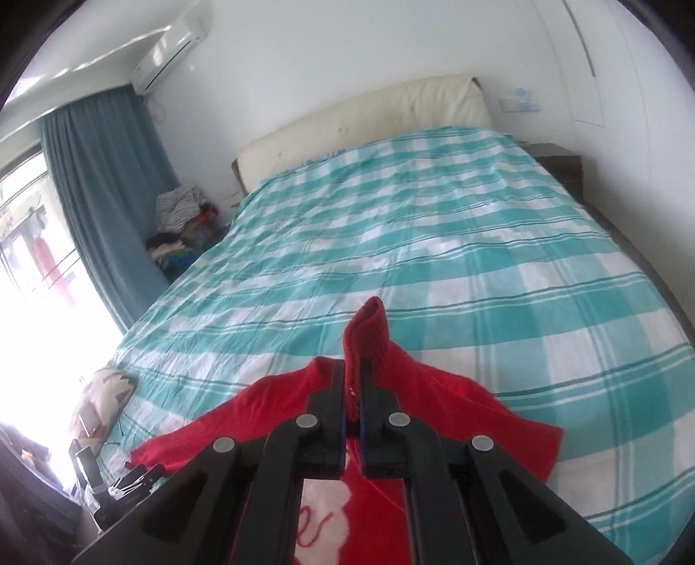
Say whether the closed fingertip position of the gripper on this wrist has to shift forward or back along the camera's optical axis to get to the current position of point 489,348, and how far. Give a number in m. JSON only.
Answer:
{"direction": "forward", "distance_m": 0.204}

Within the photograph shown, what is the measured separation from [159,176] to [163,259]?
0.851 meters

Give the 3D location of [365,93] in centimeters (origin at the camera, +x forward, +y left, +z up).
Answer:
(122.4, -8.2, 120.1)

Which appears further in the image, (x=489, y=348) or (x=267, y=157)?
(x=267, y=157)

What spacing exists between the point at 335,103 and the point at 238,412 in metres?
1.697

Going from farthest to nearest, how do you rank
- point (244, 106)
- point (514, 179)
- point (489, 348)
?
1. point (244, 106)
2. point (514, 179)
3. point (489, 348)

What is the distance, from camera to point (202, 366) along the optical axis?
55.1 cm

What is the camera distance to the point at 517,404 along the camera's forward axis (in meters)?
0.259

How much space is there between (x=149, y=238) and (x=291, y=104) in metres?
1.576

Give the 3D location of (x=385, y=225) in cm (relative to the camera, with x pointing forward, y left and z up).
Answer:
(81.3, -10.7, 23.3)

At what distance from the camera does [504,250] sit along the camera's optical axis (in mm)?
476

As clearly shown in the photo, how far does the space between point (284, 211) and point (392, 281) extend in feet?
3.232

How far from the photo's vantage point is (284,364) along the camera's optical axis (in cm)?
46.5

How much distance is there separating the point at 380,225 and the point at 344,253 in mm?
162

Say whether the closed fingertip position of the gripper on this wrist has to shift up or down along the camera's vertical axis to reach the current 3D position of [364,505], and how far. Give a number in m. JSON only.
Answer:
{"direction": "down", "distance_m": 0.194}

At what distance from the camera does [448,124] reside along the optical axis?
1130 mm

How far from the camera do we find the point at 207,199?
2028 mm

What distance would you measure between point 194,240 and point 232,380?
78.65 inches

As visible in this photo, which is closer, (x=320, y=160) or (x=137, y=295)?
(x=320, y=160)

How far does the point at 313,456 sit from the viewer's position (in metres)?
0.067

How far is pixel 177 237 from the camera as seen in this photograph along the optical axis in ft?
6.163

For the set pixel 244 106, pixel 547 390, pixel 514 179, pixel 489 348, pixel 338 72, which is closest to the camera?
pixel 547 390

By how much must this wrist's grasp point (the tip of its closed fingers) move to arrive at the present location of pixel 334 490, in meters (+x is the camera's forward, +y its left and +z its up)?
(0.135, 0.022, -0.192)

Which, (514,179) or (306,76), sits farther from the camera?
(306,76)

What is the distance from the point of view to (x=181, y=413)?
45.2cm

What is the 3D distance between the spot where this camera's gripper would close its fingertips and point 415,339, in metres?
0.291

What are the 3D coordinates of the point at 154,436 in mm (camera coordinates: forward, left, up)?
(416, 436, -303)
